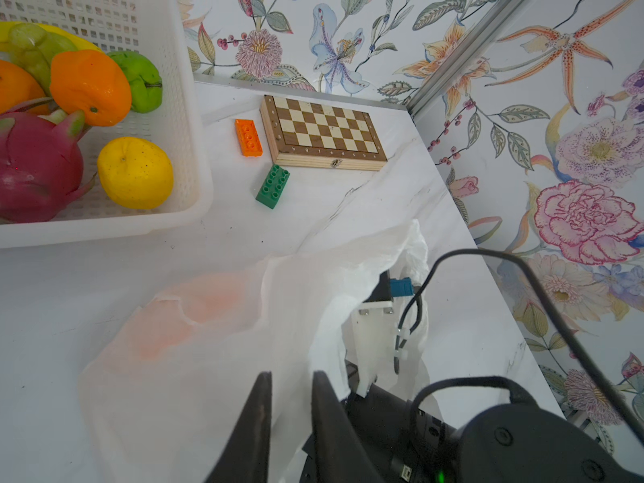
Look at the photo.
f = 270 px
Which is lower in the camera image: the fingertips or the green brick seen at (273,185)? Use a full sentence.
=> In the camera image, the fingertips appear lower than the green brick seen at (273,185).
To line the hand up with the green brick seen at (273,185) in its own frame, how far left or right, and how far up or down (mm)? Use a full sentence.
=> It's 25 millimeters to the left and 37 millimeters down in the gripper's frame.
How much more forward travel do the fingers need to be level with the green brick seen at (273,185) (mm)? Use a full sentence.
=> Ignoring sideways offset, the green brick seen at (273,185) is ahead of the fingertips along the gripper's pointing direction by 348 millimeters.
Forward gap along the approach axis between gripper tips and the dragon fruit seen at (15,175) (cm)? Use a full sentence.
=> To be level with the dragon fruit seen at (15,175), the gripper must still advance 17.2 centimeters.
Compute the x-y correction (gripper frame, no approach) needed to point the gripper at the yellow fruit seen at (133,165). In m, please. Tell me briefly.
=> You'd move 0.163 meters to the left and 0.021 meters up.
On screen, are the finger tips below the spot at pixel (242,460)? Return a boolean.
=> False.
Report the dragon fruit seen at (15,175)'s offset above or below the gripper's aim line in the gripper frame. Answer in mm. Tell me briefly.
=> You'd move 26 millimeters up.
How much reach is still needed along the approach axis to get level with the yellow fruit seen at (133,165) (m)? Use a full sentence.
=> The forward offset of the yellow fruit seen at (133,165) from the gripper's fingertips along the approach axis is 0.225 meters.
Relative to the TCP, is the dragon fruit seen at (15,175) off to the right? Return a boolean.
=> false
